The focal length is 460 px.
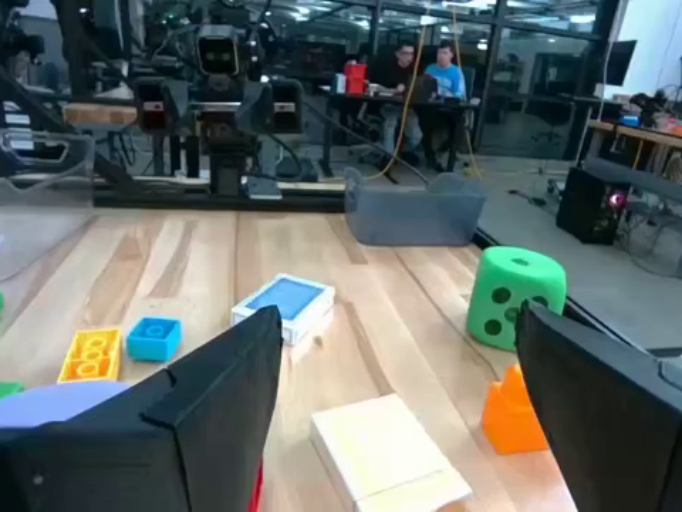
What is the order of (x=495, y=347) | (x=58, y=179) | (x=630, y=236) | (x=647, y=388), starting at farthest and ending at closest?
(x=630, y=236), (x=58, y=179), (x=495, y=347), (x=647, y=388)

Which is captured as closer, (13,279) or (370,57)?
(13,279)

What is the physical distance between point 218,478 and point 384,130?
173.61 inches

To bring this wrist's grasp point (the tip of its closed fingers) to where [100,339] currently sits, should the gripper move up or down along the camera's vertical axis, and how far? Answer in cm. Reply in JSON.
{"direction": "down", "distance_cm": 4.7}

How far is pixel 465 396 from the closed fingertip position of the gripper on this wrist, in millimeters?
294

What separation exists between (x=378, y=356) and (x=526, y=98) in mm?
5212

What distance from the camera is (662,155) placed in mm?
3346

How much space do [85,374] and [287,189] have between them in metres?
0.525

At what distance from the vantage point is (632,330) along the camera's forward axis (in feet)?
7.106

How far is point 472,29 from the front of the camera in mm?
4514

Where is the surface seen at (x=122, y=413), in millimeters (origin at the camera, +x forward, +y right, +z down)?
(62, -29, 21)

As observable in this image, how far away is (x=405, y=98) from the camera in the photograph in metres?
4.034

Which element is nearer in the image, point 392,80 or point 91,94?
point 91,94

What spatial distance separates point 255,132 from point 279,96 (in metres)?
0.052

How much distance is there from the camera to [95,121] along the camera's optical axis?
5.224ft

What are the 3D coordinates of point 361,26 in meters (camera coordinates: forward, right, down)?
(4.109, 0.191, -2.057)

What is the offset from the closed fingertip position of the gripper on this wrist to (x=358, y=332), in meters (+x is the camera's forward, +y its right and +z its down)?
(0.339, 0.002, 0.055)

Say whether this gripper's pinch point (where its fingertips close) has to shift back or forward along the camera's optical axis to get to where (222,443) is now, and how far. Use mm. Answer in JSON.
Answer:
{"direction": "back", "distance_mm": 35}

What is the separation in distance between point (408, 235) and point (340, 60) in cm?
391.2

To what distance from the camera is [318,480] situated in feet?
0.954

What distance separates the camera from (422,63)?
4.120 m

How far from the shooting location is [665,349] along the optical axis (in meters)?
2.022

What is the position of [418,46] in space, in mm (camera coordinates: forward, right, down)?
(4063, 695, -1869)

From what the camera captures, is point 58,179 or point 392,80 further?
point 392,80

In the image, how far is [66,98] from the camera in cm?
165.5

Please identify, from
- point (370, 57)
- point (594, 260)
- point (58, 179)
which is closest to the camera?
point (58, 179)

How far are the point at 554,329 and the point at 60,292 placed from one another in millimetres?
499
